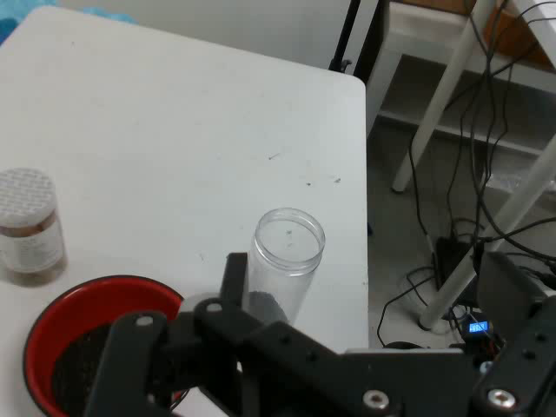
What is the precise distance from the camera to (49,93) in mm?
770

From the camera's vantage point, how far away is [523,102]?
157.1 cm

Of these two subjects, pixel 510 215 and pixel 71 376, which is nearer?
pixel 71 376

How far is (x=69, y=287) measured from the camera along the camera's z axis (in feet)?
1.890

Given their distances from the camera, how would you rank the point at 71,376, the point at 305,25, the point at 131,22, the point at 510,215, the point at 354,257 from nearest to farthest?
the point at 71,376 < the point at 354,257 < the point at 510,215 < the point at 131,22 < the point at 305,25

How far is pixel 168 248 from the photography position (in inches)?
24.84

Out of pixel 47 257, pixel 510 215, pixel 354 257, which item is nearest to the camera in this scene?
pixel 47 257

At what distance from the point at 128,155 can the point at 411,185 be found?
3.508 feet

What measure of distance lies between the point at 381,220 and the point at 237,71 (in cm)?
74.3

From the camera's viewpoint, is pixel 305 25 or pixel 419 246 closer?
pixel 305 25

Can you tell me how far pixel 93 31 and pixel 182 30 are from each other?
0.455 meters

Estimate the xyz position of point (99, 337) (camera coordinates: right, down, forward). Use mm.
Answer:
(-176, 128, 522)

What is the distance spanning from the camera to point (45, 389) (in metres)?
0.458

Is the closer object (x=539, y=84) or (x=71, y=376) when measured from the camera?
(x=71, y=376)

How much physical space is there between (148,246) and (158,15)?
84.5cm

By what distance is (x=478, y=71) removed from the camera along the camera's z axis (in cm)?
128.1

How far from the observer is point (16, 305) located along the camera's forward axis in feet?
1.798

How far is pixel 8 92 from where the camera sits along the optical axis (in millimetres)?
756

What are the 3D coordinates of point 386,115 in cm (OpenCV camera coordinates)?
(30.2, -26.0, 147.7)

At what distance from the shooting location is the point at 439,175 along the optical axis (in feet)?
5.441

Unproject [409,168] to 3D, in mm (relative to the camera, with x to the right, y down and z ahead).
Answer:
(371, -112, 1491)

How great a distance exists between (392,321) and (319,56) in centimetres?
68.4

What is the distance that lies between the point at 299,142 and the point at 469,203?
971 millimetres
